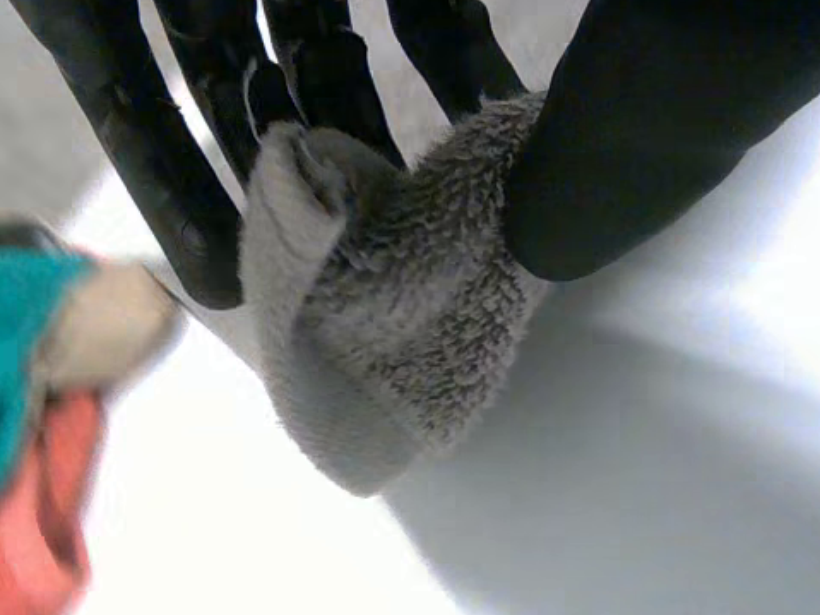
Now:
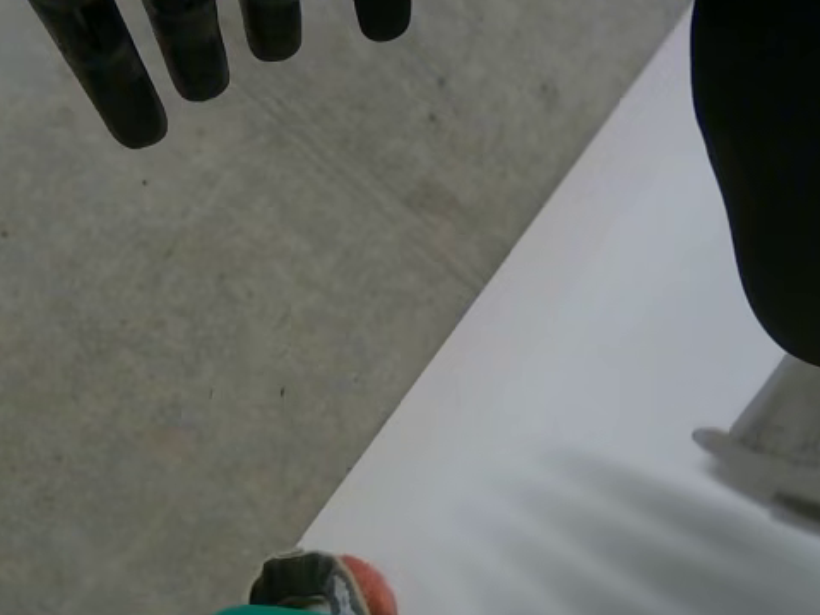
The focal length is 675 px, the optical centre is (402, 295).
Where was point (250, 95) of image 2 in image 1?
out of view
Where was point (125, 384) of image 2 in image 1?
out of view
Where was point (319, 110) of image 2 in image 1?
out of view
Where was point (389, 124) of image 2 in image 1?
out of view
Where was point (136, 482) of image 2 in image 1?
out of view
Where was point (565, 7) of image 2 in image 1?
out of view
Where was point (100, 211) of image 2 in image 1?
out of view
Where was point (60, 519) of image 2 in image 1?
out of view
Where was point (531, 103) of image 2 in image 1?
out of view
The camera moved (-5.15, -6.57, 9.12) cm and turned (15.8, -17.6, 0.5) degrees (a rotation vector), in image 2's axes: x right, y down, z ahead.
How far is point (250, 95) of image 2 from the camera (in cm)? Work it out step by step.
Same point in image 1: out of view, so can't triangulate
Estimated depth ≈ 63.5 cm
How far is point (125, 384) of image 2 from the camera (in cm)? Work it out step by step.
Same point in image 1: out of view, so can't triangulate
Estimated depth ≈ 59.6 cm
